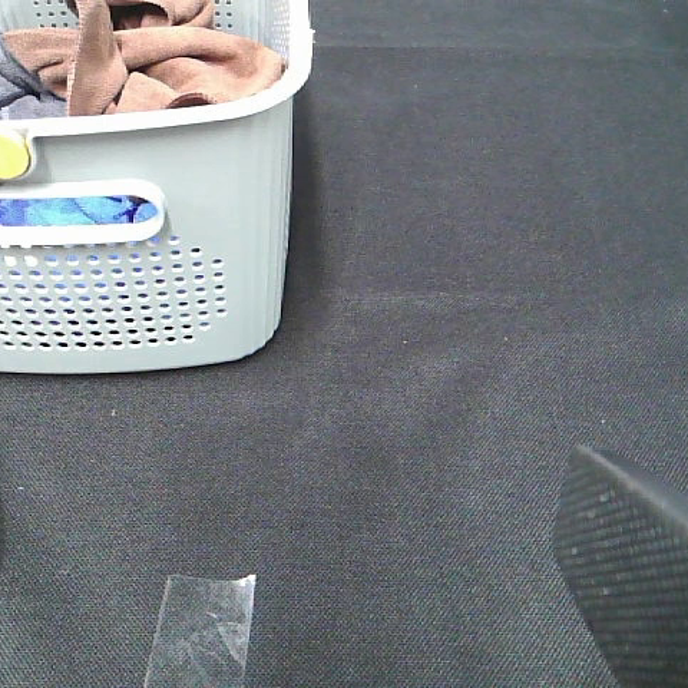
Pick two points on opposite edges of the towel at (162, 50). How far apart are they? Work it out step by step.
Real size ≈ 17.1 cm
Endpoints: (21, 62), (258, 43)
Size in pixels = √((258 - 21)² + (62 - 43)²) = 238 px
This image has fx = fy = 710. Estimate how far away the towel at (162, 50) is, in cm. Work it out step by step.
Distance from the camera = focal length · real size / size in pixels = 710 · 17.1 / 238 = 51.0 cm
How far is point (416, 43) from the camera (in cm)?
70.1
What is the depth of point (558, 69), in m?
0.668
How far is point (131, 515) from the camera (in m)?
0.378
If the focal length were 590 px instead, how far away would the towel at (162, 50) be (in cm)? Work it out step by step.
Distance from the camera = focal length · real size / size in pixels = 590 · 17.1 / 238 = 42.4 cm
